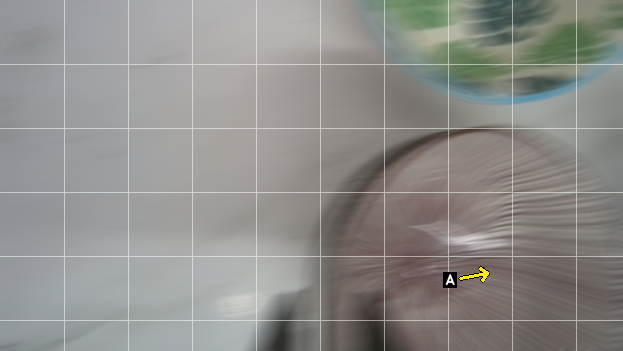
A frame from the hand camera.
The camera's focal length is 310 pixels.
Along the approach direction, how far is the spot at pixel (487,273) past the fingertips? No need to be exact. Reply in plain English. About 4 centimetres, forward only.
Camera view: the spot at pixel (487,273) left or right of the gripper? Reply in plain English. My answer: right.
